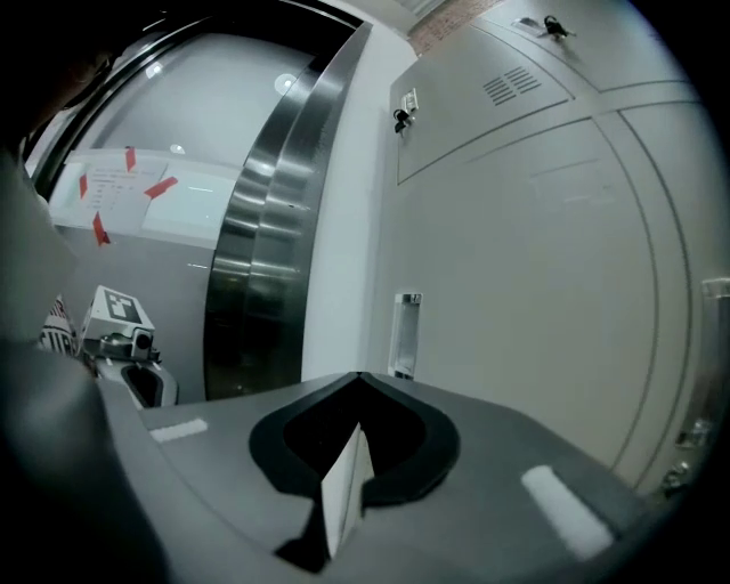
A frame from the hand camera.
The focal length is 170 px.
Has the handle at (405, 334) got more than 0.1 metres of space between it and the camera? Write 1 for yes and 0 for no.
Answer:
1
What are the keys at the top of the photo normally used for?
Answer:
They are normally used for locking and unlocking things.
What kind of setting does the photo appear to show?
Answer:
It appears to show an indoor space with pale cabinet doors or panels beside a glossy surface with a metal frame.
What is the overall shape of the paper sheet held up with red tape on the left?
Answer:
The sheet is roughly rectangular.
